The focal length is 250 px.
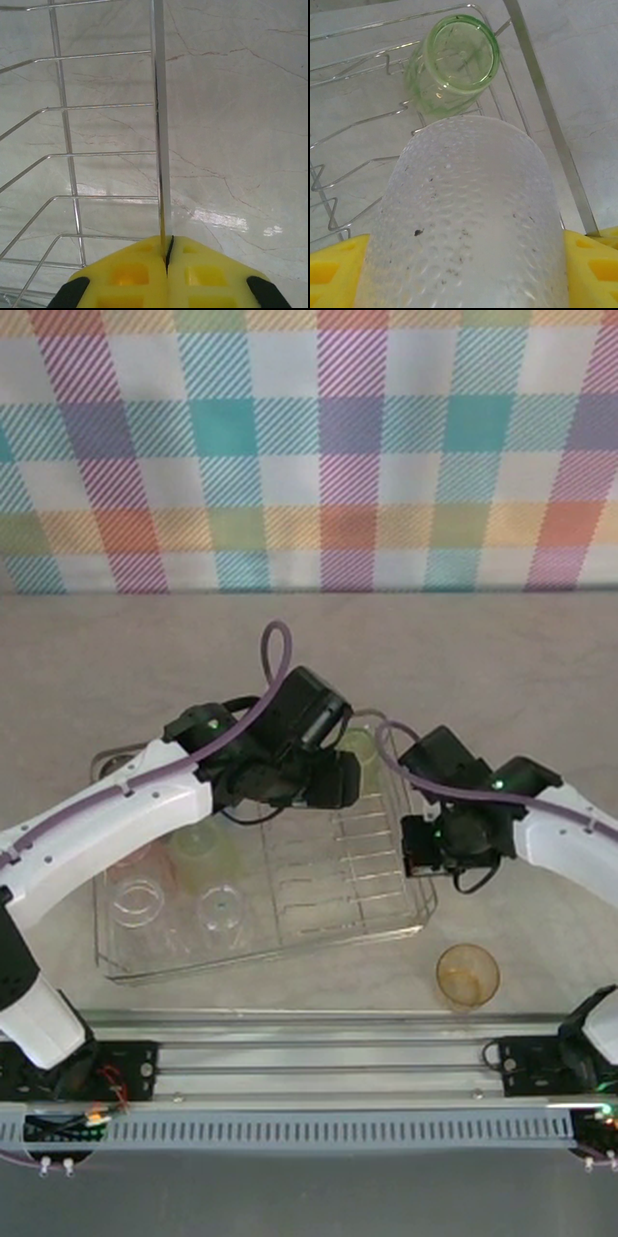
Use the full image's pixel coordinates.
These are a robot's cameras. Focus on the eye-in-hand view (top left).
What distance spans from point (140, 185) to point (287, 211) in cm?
10.6

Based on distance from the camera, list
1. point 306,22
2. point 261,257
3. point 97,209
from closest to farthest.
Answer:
point 306,22 < point 261,257 < point 97,209

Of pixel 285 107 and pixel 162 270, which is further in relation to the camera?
pixel 285 107

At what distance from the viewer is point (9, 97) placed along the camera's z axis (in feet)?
0.663

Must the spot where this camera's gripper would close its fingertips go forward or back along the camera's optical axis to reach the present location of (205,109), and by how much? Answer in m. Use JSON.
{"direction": "forward", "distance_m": 0.077}

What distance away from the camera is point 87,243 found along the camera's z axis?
21.6 centimetres

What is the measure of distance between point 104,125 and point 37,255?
0.459 feet

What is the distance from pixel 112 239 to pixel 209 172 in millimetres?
98

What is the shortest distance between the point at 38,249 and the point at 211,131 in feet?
0.607

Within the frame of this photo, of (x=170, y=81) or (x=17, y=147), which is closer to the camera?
(x=170, y=81)

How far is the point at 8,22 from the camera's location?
0.188m

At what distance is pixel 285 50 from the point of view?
151mm

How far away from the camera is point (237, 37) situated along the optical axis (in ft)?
0.511

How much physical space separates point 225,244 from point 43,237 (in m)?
0.156

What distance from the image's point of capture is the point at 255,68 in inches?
6.19

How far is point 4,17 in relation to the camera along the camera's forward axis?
0.618 feet

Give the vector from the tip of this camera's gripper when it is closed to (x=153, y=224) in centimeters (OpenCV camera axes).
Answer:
(-0.5, 2.0, 10.5)

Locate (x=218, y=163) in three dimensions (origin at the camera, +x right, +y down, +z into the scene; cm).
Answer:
(4.5, 0.6, 17.6)

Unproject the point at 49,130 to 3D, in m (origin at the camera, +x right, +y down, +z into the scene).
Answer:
(-0.082, -0.018, 0.200)

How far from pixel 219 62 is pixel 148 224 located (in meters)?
0.130

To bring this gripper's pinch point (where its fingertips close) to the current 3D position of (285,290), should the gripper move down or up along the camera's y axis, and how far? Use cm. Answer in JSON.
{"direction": "down", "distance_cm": 6.8}

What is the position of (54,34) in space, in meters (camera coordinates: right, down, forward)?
(-0.071, -0.085, 0.182)

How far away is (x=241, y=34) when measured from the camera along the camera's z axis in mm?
155

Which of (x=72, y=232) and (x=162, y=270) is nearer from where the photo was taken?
(x=162, y=270)

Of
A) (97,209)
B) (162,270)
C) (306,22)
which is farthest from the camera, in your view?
(97,209)

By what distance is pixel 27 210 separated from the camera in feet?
0.731

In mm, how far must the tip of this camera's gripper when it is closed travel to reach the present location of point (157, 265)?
25
